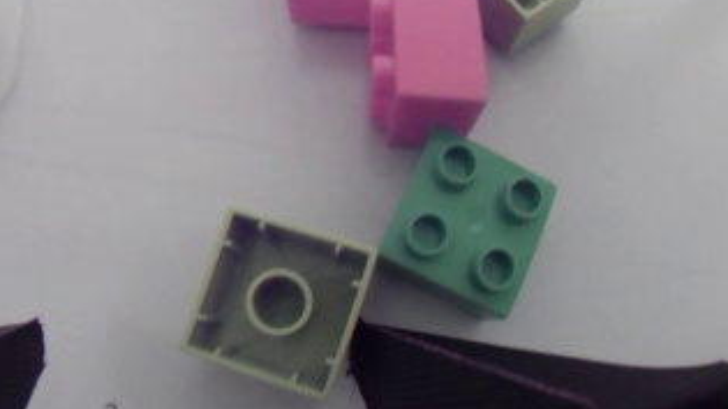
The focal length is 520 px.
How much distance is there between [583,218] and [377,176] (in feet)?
0.185

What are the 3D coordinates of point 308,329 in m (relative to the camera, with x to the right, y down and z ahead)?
(-0.011, 0.025, 0.104)

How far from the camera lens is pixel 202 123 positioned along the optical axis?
13.0cm

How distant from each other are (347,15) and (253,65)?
0.029 meters

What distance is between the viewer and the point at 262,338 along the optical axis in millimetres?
103

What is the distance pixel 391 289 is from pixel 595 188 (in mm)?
62

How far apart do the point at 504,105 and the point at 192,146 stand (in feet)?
0.273

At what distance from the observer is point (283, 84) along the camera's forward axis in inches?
5.26

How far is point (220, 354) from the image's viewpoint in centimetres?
9.6

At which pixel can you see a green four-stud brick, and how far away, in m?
[470, 225], 0.108 m

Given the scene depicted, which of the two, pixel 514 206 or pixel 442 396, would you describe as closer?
pixel 442 396

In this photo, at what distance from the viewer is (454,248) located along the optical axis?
107mm

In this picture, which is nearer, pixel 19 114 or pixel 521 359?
pixel 521 359

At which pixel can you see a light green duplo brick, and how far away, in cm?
[280, 299], 10.6 cm

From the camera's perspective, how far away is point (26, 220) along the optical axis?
0.400 feet

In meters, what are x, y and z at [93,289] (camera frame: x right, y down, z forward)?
(-0.068, 0.023, 0.119)

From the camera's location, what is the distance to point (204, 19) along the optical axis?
0.137 m

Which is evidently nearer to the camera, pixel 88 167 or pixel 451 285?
pixel 451 285

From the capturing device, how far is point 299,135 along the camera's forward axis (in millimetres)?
131
